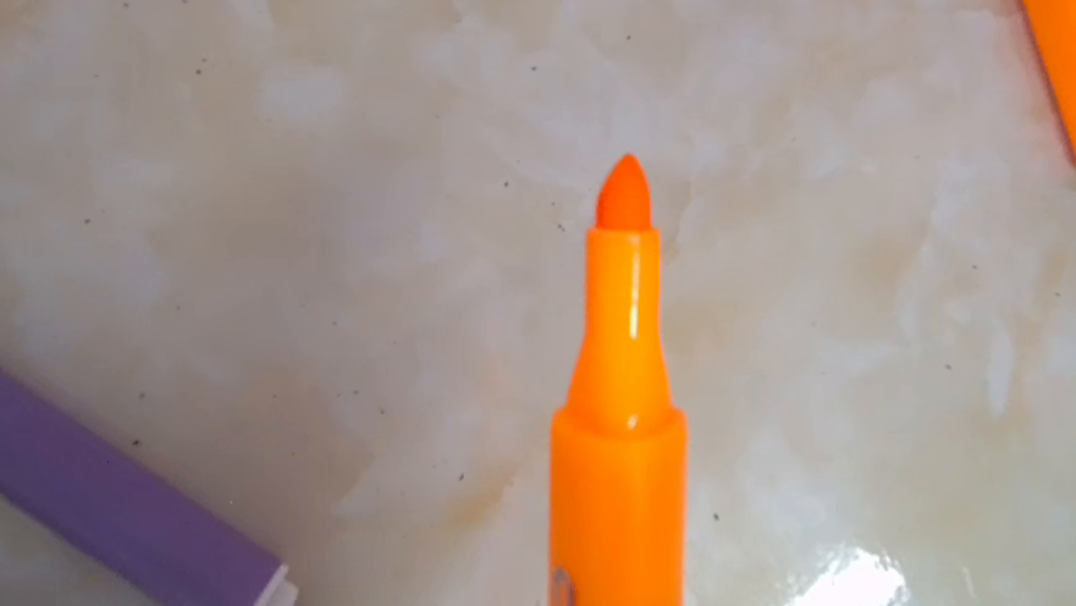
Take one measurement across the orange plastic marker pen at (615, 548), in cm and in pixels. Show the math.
Actual span ~ 1.4 cm
Opposite edges: (550, 548), (683, 550)
Span in pixels = sqrt((683 - 550)**2 + (550 - 548)**2) = 133 px
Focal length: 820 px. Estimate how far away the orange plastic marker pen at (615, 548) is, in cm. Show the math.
Distance from the camera = focal length * actual span / span in pixels = 820 * 1.4 / 133 = 8.6 cm
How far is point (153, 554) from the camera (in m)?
0.140
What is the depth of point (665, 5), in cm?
19.0
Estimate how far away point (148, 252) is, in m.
0.159
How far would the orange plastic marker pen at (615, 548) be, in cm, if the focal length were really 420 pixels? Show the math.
Distance from the camera = focal length * actual span / span in pixels = 420 * 1.4 / 133 = 4.4 cm
